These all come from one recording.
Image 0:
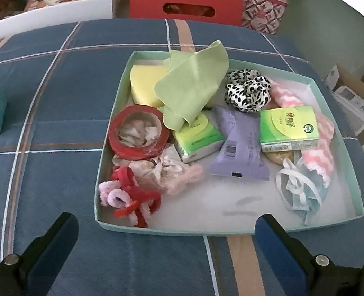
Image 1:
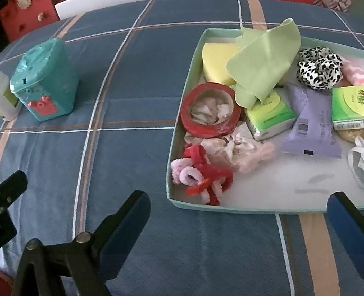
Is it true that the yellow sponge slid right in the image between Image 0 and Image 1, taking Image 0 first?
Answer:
Yes
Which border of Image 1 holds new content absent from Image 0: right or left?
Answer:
Left
